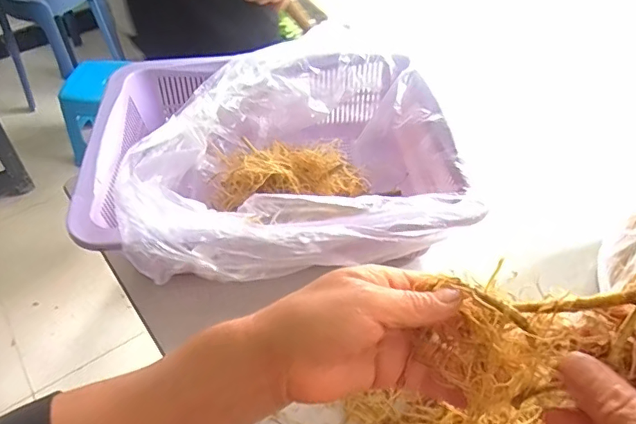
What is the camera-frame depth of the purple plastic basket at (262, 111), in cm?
48.6
